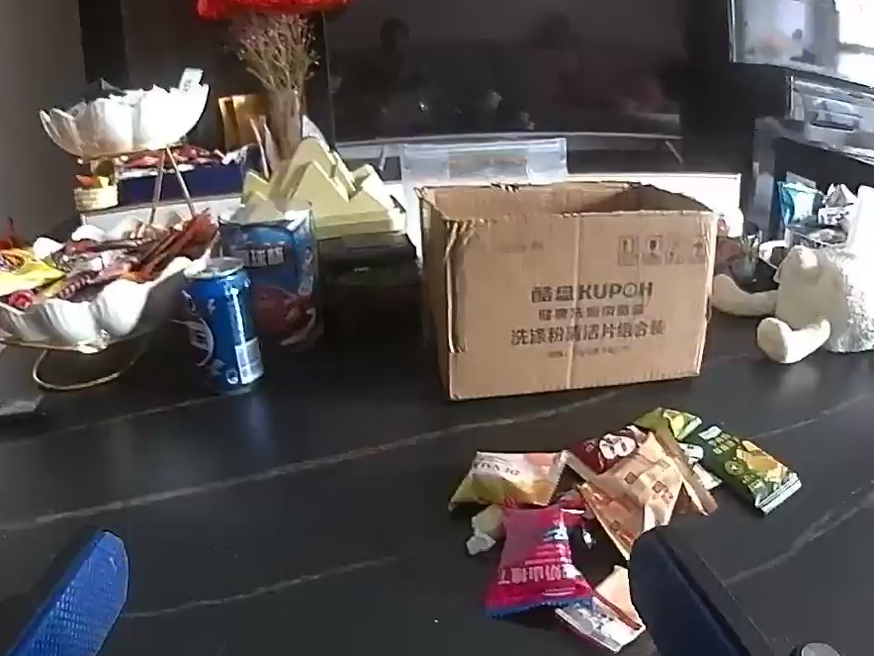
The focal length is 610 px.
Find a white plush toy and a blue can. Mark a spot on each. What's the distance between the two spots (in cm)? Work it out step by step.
White plush toy: pixel (865, 294), depth ≈ 47.0 cm
Blue can: pixel (222, 338), depth ≈ 50.3 cm
Offset in the image plane ≈ 63.0 cm
Depth offset = 50.3 - 47.0 = 3.3 cm
Total distance = √(offset in the image plane² + depth offset²) = √(63.0² + 3.3²) = 63.1 cm
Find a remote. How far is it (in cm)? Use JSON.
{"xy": [14, 410], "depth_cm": 50.1}
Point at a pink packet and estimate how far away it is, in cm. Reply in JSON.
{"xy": [535, 575], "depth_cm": 30.0}
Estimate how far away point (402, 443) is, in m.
0.45
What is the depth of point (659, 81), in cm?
165.8
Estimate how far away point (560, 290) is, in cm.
44.6
